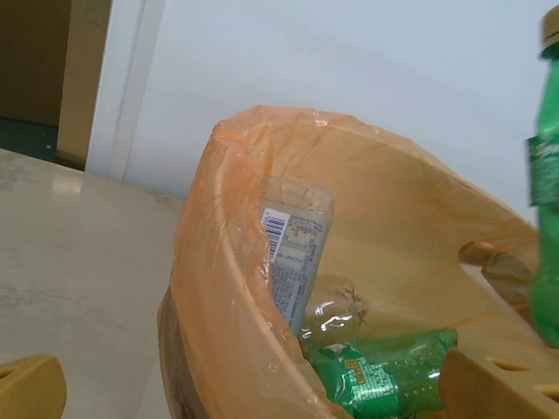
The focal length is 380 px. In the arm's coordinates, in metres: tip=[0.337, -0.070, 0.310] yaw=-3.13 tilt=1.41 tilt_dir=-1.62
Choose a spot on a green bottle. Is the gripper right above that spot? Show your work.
Green bottle: at (383, 378)
Spot straight below the gripper: (237, 383)
Offset right in the picture ≈ 0.139 m
Offset up in the picture ≈ 0.090 m
Picture right, in the arm's axes = (cos(yaw), sin(yaw)) = (cos(-3.13), sin(-3.13)) = (-1.000, -0.012)
Picture up, in the arm's axes = (-sin(yaw), cos(yaw)) = (0.012, -1.000)
Move = offset right × picture right + offset up × picture up = 0.139 × (-1.000, -0.012) + 0.090 × (0.012, -1.000) = (-0.138, -0.092) m
Goal = tip + move = (0.337, -0.070) + (-0.138, -0.092) = (0.199, -0.162) m
Distance to move = √((-0.138)² + (-0.092)²) = 0.166 m
Lined up (within 0.02 m)? 0.166 ≥ 0.02, so no
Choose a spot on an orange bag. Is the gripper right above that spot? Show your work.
Orange bag: at (407, 217)
Spot straight below the gripper: (237, 383)
Offset right in the picture ≈ 0.149 m
Offset up in the picture ≈ 0.195 m
Picture right, in the arm's axes = (cos(yaw), sin(yaw)) = (cos(-3.13), sin(-3.13)) = (-1.000, -0.012)
Picture up, in the arm's axes = (-sin(yaw), cos(yaw)) = (0.012, -1.000)
Move = offset right × picture right + offset up × picture up = 0.149 × (-1.000, -0.012) + 0.195 × (0.012, -1.000) = (-0.147, -0.197) m
Goal = tip + move = (0.337, -0.070) + (-0.147, -0.197) = (0.190, -0.267) m
Distance to move = √((-0.147)² + (-0.197)²) = 0.246 m
Lined up (within 0.02 m)? 0.246 ≥ 0.02, so no
